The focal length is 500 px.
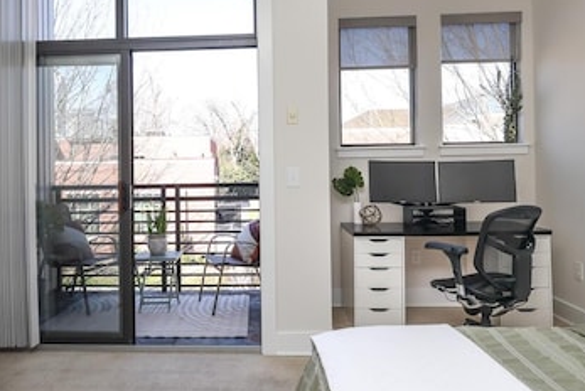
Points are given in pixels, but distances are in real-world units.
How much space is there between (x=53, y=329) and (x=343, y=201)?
7.77 feet

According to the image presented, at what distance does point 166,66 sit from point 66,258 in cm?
151

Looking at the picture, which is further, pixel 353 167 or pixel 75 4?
pixel 353 167

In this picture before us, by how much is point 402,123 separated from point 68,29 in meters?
2.73

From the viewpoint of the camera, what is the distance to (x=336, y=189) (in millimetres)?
4081

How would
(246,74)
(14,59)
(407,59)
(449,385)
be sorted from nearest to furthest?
(449,385) → (14,59) → (246,74) → (407,59)

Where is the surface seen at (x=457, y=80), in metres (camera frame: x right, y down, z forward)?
(1.35, -0.98, 4.32)

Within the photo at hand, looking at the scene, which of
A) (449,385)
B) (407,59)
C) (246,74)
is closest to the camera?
(449,385)

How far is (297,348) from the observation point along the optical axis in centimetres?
320

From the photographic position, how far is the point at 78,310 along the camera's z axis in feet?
10.8

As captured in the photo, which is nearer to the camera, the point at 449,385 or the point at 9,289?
the point at 449,385

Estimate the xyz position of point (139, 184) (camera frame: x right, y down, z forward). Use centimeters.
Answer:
(-113, -8, 354)

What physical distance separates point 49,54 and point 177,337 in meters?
2.12

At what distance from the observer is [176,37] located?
10.4 feet

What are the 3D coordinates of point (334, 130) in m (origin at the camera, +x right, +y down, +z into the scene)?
(0.33, -0.55, 4.23)

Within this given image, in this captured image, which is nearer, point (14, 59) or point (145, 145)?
point (14, 59)

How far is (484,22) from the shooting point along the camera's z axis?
4.30 m

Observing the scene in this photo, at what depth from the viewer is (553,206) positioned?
411cm

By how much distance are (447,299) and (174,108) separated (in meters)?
2.67

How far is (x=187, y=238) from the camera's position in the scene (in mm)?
4401

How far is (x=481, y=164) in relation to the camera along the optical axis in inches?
163

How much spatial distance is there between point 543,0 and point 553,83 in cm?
67

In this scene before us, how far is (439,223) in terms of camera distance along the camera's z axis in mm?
3907
